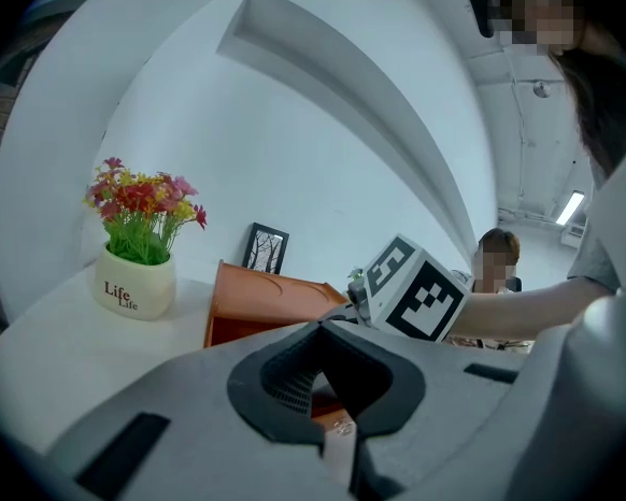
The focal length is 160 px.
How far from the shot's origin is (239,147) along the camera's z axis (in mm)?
365

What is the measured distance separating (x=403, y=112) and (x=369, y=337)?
29.08 inches

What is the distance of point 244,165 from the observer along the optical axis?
385 mm

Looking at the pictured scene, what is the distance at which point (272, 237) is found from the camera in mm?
468

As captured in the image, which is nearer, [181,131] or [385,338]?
[385,338]

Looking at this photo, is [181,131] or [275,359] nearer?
[275,359]

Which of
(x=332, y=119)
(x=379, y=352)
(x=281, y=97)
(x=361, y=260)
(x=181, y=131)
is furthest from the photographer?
(x=361, y=260)

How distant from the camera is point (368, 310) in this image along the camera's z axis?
0.15m

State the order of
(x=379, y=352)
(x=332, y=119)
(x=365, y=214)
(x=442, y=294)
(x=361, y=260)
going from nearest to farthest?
(x=379, y=352) < (x=442, y=294) < (x=332, y=119) < (x=365, y=214) < (x=361, y=260)

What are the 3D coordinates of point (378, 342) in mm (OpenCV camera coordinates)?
(33, 47, 73)

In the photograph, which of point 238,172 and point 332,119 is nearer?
point 238,172

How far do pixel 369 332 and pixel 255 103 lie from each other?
55.7 cm

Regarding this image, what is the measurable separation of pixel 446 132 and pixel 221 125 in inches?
38.27

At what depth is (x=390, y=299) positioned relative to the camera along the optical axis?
10.1 centimetres

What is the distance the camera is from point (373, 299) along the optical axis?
0.12 metres

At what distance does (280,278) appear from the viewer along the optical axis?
1.063 feet

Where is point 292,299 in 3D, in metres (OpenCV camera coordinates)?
(-0.036, 0.084, 0.271)

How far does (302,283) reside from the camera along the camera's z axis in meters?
0.35

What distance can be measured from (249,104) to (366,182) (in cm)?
48.4

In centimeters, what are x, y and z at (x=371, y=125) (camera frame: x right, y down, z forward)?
(23.6, -50.6, 53.0)

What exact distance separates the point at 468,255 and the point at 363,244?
2.35 metres

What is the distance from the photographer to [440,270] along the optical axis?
0.10 meters

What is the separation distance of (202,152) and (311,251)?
437 mm
